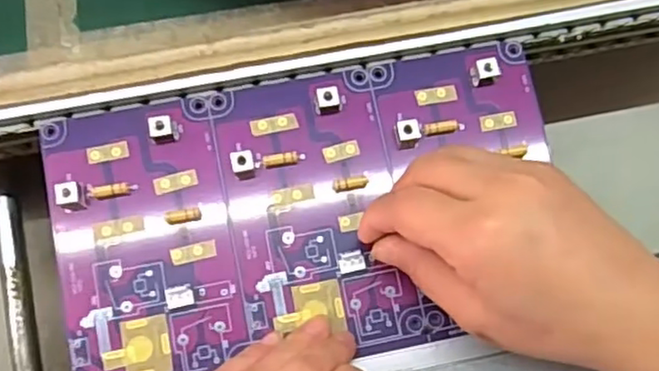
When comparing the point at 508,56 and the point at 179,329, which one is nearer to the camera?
the point at 179,329

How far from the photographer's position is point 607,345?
0.24m

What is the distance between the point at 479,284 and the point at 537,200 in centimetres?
3.9

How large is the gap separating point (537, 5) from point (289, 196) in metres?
0.17

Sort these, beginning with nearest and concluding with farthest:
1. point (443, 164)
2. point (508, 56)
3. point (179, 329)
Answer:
point (443, 164)
point (179, 329)
point (508, 56)

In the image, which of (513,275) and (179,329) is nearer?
(513,275)

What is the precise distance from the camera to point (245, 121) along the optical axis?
330 millimetres

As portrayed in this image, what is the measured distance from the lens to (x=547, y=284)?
0.23 m

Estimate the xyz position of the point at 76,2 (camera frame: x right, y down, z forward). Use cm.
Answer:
(-12.6, -9.1, 33.2)

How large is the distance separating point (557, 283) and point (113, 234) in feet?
0.68

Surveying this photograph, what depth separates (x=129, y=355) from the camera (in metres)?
0.30

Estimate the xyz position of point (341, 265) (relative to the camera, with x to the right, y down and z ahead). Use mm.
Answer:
(6, 40, 312)

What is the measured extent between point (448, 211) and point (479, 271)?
0.03m

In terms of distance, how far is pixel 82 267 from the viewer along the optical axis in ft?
1.01

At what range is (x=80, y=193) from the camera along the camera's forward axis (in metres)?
0.31

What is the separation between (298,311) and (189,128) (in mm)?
108

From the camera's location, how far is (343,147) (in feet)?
1.07

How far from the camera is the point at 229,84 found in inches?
13.25

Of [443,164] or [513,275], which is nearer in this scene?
[513,275]

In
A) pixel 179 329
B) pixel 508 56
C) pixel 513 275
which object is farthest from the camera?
pixel 508 56

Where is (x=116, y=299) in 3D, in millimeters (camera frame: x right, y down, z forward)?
(-102, 55, 307)

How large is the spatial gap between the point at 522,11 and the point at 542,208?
5.59 inches

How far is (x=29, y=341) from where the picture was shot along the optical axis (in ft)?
1.22
